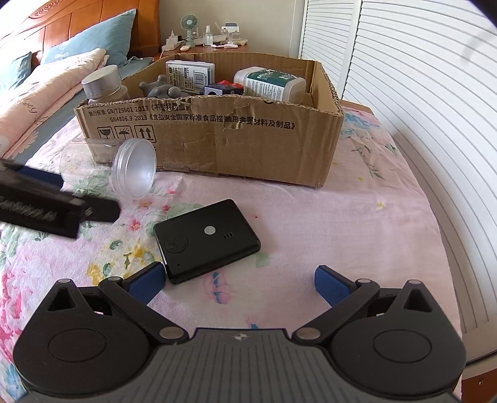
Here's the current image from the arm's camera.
Assuming they are the same real size, which would fill more of this camera's frame, the flat black gadget or the white bottle at (268, 83)? -> The flat black gadget
Which is safer from a crop that removes the top part of the photo, the flat white packet at (190, 71) or the flat black gadget? -> The flat black gadget
Moving leftward in the image from the white bottle at (268, 83), is the gripper heading toward or away from the flat white packet at (190, 71)? -> Toward
